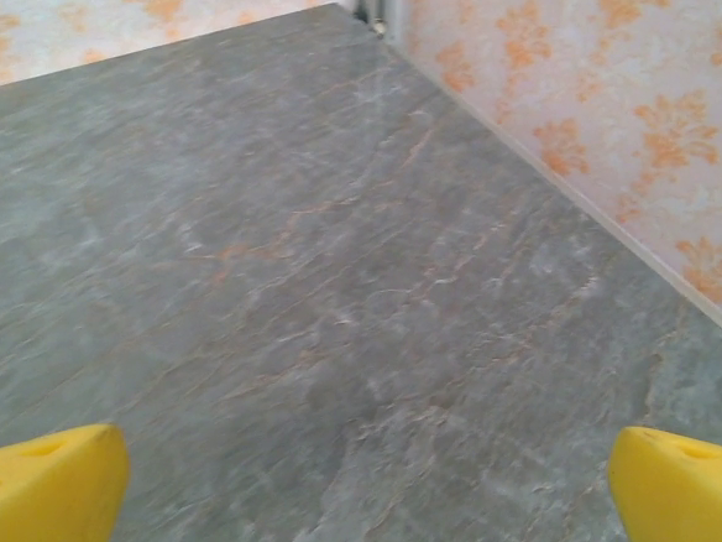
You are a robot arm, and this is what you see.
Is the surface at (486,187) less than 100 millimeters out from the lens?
nope

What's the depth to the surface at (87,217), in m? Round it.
0.30 meters

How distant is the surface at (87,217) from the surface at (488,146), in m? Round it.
0.27 meters

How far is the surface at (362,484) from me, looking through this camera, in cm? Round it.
20 centimeters

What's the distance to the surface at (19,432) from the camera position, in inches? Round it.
9 inches

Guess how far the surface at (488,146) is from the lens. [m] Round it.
0.34 meters

